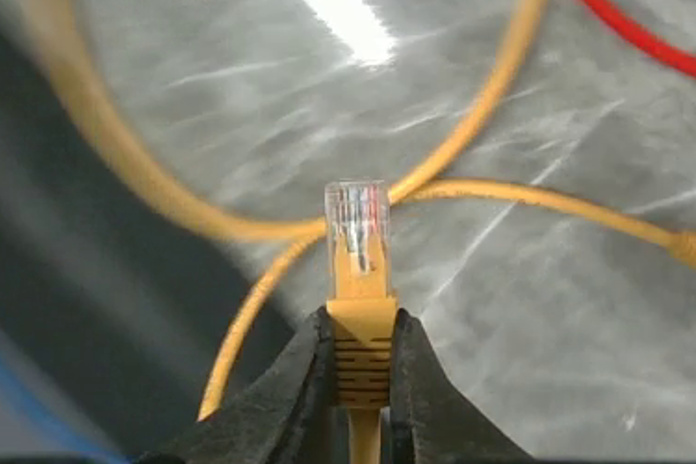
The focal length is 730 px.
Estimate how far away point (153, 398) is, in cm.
32.5
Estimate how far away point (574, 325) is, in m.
0.272
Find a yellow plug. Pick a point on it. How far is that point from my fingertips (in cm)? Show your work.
Where the fingertips would meet: pixel (365, 330), depth ≈ 14.9 cm
Yellow plug: pixel (362, 307), depth ≈ 13.4 cm
Ahead = object depth - fingertip depth = 13.4 - 14.9 = -1.5 cm
Right of the fingertips ≈ 0.0 cm
Down from the fingertips ≈ -0.6 cm
Total distance = √(ahead² + right² + down²) = √((-1.5)² + 0.0² + (-0.6)²) = 1.6 cm
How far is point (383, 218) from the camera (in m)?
0.133
